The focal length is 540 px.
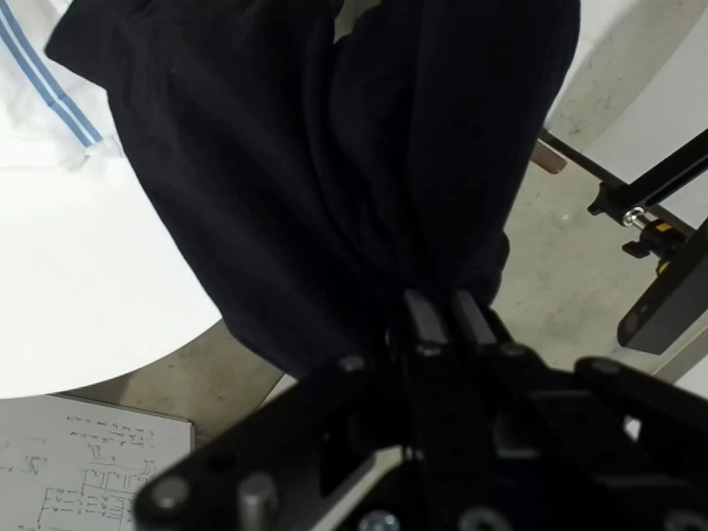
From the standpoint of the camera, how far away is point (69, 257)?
2.338 ft

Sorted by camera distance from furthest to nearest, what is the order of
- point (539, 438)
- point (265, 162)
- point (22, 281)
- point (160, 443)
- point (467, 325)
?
1. point (160, 443)
2. point (22, 281)
3. point (265, 162)
4. point (467, 325)
5. point (539, 438)

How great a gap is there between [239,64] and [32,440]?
169.1 cm

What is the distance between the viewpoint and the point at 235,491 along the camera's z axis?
8.5 centimetres

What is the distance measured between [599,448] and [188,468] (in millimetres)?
68

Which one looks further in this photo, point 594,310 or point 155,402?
point 594,310

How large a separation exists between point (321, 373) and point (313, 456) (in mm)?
20

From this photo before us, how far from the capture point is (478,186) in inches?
6.24

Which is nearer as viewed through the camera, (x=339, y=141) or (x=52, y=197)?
(x=339, y=141)

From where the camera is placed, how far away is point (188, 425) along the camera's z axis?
1.749 m

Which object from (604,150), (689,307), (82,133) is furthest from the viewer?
(604,150)

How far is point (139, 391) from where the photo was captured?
1662mm

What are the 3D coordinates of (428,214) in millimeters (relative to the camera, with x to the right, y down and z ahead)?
(22, -15, 157)

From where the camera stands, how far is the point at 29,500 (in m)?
1.414

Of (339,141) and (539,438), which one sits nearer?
(539,438)

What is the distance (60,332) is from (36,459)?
0.960 m

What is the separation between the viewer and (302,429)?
9.9 centimetres

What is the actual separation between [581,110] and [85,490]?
1.707 metres

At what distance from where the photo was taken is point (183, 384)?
169.1 centimetres

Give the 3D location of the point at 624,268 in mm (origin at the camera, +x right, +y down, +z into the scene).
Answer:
(897, 11, 1830)

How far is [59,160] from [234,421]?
4.485 ft

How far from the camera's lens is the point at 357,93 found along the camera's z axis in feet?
0.531

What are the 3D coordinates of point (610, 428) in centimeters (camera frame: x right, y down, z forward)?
(4.5, 2.9, 9.7)
